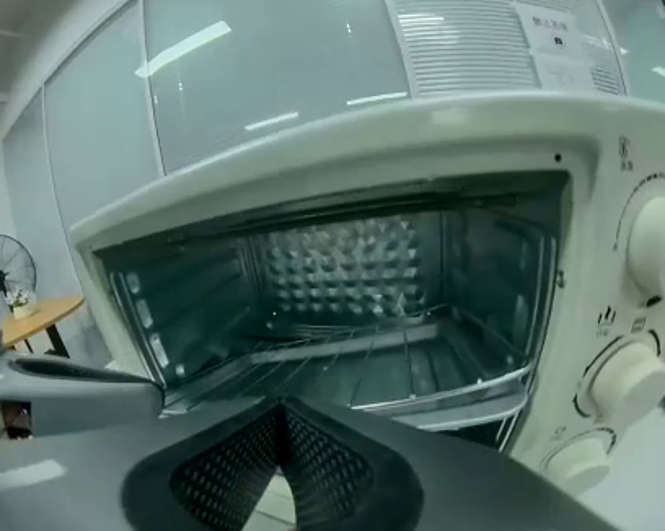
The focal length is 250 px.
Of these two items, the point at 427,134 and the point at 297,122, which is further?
the point at 297,122

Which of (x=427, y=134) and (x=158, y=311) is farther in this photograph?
(x=158, y=311)

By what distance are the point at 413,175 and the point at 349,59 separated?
0.935 metres

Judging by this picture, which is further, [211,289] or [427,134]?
[211,289]

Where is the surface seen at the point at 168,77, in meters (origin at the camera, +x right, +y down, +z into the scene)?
(-0.675, -0.852, 0.781)

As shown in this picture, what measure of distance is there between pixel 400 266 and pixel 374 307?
70 mm

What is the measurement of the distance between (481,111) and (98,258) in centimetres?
26.8

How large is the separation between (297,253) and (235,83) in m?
0.860

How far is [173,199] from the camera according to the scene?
0.103 metres

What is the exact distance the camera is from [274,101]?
2.599 feet

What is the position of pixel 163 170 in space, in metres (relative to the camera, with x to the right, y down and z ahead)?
(-0.740, -0.446, 0.906)

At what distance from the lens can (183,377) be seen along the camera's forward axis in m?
0.233

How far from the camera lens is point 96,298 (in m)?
0.160

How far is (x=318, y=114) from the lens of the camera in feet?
2.605

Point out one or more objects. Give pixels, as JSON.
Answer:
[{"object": "wire rack", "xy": [387, 337]}]

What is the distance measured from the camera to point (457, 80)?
0.707 meters

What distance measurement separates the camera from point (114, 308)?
0.554ft

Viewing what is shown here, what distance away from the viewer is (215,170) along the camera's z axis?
0.305 ft
